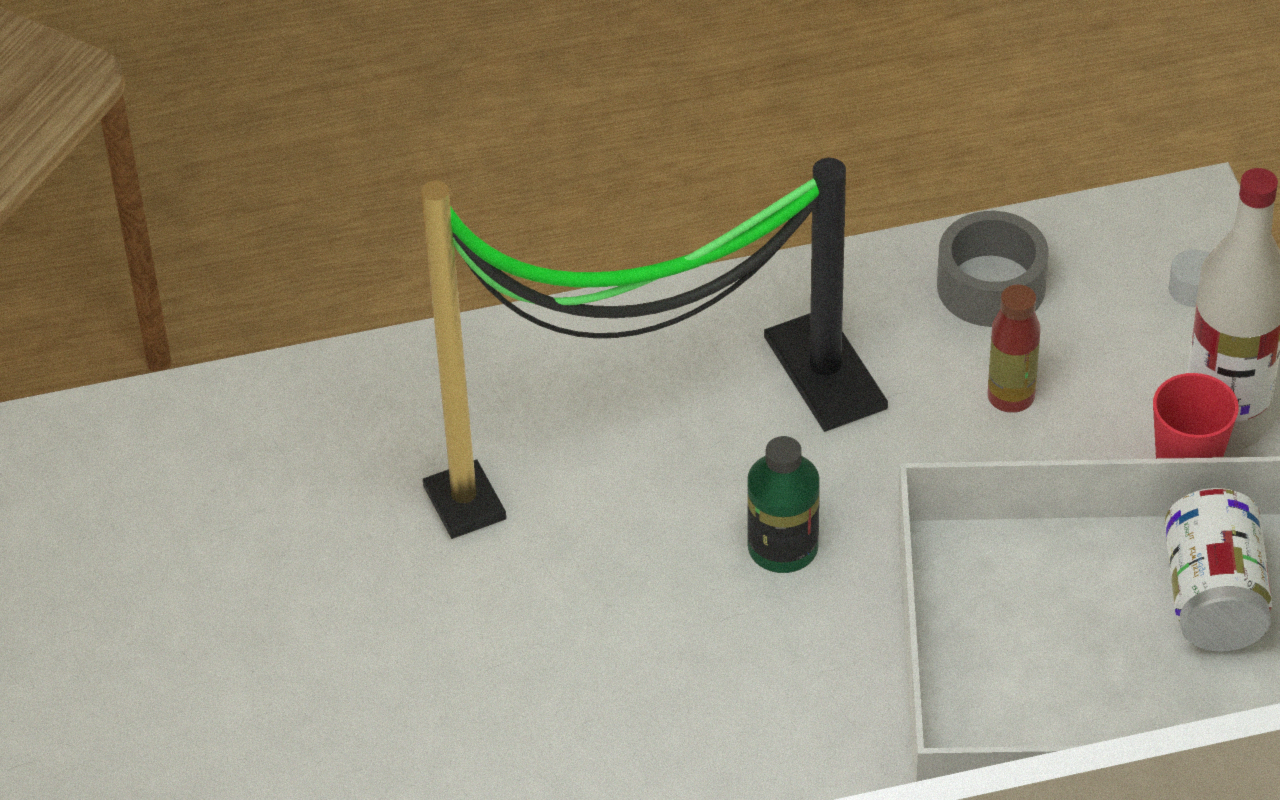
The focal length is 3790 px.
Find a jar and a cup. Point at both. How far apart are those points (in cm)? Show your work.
Jar: at (1218, 569), depth ~ 312.5 cm
Cup: at (1193, 417), depth ~ 327.8 cm
Difference across the image ~ 12.5 cm
Depth difference = 327.8 - 312.5 = 15.3 cm
Distance = sqrt(difference across the image**2 + depth difference**2) = sqrt(12.5**2 + 15.3**2) = 19.8 cm
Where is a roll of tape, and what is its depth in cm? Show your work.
Position in the image: (989, 241)
Edge pixels: (989, 326), (995, 211)
Apparent size = sqrt((995 - 989)**2 + (326 - 211)**2) = 115 px
Real size ~ 10.9 cm
Depth = focal length * real size / apparent size = 3790 * 10.9 / 115 = 359.2 cm
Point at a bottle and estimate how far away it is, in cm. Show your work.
Position in the image: (783, 508)
Edge pixels: (747, 504), (818, 504)
Apparent size = 818 - 747 = 71 px
Real size ~ 6.0 cm
Depth = focal length * real size / apparent size = 3790 * 6.0 / 71 = 320.3 cm
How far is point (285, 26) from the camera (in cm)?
462.7
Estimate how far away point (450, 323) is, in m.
3.101
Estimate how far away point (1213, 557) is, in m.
3.134
